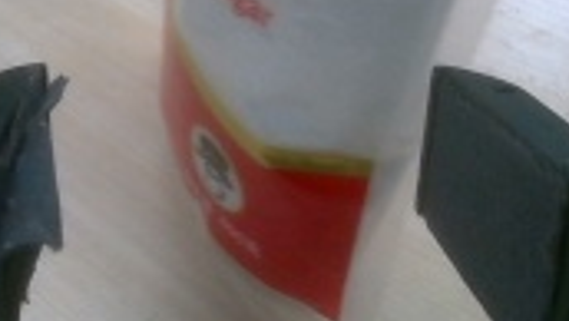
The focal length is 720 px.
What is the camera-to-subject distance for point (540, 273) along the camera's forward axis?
0.266 ft

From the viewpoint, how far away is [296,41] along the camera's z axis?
5.06 inches

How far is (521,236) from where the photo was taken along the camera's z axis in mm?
84

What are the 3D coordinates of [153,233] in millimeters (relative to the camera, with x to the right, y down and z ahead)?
(-37, 20, 204)

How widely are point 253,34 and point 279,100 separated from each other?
0.01 meters

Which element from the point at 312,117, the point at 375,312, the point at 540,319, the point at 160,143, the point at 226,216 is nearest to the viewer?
the point at 540,319

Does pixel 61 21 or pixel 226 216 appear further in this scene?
pixel 61 21

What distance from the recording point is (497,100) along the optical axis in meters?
0.09

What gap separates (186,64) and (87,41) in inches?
4.12

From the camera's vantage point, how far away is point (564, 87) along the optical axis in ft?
0.87

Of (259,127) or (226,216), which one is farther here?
(226,216)

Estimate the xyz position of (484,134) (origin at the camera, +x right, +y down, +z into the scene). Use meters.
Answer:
(0.023, -0.003, 0.090)

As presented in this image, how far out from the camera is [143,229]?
0.671ft

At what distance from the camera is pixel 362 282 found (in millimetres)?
205

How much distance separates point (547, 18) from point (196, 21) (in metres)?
0.19

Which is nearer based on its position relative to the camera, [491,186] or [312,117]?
[491,186]

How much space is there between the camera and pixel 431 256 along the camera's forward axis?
0.706ft

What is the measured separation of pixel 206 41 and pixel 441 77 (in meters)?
0.05

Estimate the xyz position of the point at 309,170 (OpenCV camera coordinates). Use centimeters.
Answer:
(0.4, 0.2, 14.7)

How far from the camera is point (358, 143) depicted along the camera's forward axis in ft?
0.46

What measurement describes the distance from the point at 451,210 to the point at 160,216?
0.12 m

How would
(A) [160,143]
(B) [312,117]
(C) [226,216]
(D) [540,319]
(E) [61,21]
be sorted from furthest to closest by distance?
(E) [61,21] > (A) [160,143] > (C) [226,216] > (B) [312,117] > (D) [540,319]
